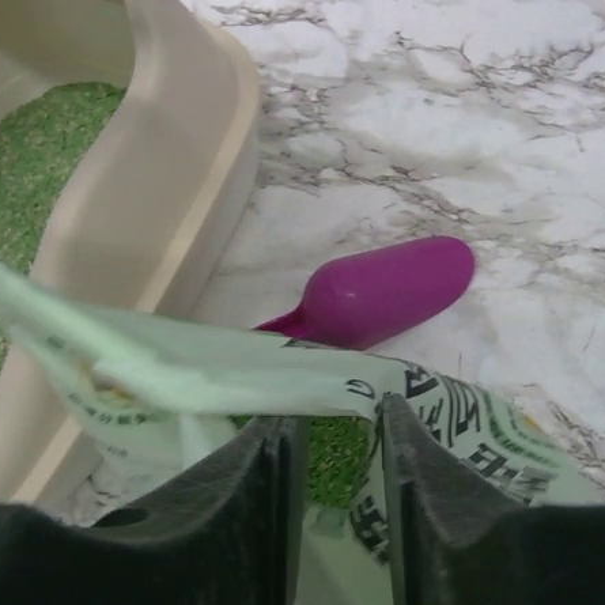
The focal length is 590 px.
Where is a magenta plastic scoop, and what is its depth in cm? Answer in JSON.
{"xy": [382, 288], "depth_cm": 36.6}
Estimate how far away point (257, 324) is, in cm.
40.8
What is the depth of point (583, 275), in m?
0.384
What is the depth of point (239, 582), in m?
0.071
